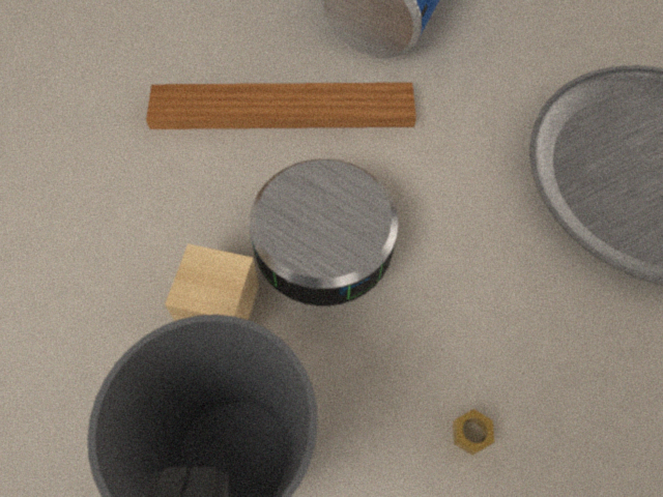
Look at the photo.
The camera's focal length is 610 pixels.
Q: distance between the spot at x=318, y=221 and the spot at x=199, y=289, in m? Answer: 0.076
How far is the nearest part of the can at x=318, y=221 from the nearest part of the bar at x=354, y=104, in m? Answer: 0.047
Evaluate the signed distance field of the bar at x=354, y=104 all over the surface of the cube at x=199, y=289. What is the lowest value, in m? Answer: 0.107
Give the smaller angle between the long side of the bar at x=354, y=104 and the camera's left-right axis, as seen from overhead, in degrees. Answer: 1
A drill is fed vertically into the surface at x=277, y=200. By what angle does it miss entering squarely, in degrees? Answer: 0
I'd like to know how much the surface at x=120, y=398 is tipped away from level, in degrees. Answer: 82
